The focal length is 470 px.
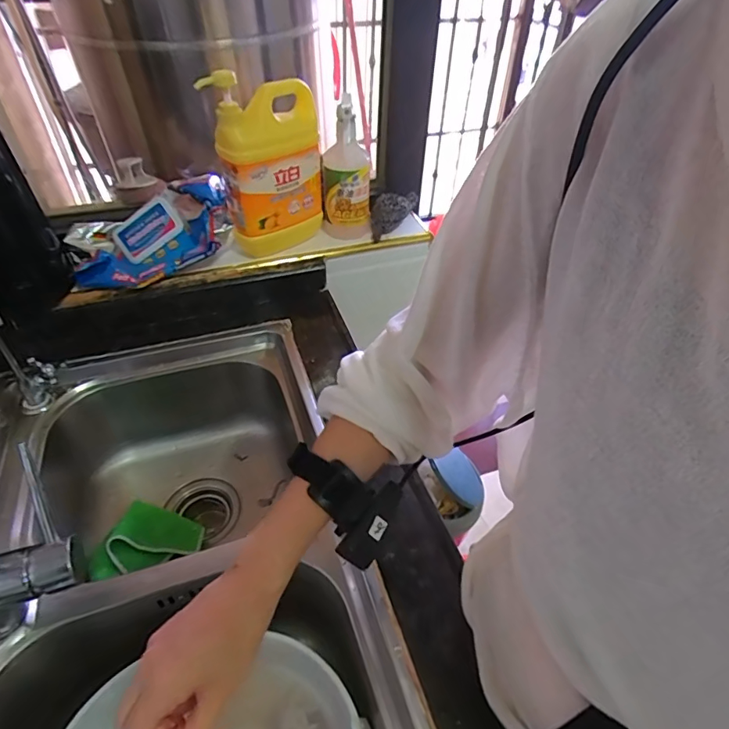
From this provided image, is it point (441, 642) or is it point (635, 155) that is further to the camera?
point (441, 642)

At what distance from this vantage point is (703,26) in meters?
0.177

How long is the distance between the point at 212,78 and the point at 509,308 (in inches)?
19.67

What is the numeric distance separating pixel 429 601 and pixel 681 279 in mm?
357

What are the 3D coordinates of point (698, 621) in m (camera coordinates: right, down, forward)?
(0.126, 0.097, 0.178)

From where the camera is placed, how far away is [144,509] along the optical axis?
2.071ft

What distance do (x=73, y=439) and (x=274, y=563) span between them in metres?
0.472

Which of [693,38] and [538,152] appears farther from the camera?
[538,152]

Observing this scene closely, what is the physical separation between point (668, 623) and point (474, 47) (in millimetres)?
2329

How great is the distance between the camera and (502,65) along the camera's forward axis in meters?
2.050

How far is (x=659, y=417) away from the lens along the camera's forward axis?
0.181m

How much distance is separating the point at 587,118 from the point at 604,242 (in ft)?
0.175

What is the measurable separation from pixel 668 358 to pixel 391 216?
26.00 inches

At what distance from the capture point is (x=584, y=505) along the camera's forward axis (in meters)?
0.217

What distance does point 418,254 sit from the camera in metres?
0.828

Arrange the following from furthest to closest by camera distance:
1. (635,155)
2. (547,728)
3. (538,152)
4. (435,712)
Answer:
1. (435,712)
2. (547,728)
3. (538,152)
4. (635,155)

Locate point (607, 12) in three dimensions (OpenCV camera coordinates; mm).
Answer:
(107, -156, 210)

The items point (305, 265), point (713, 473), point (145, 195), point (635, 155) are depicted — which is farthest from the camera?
point (145, 195)

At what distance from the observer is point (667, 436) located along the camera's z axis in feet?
0.586

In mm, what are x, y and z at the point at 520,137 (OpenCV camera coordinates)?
(82, -120, 250)

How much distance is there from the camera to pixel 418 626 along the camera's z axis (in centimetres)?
41.6

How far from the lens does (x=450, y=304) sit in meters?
0.321
